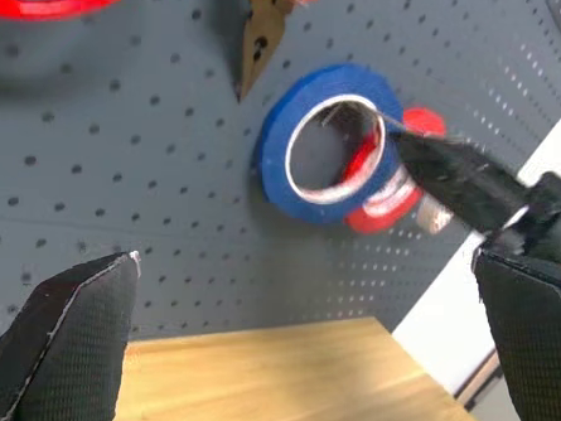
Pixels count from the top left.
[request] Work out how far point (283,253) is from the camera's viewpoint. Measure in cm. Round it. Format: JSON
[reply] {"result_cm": 42}
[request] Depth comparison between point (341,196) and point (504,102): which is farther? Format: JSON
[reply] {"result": "point (504,102)"}
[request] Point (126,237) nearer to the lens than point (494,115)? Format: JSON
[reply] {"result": true}
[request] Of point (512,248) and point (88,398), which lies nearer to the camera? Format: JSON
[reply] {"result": "point (88,398)"}
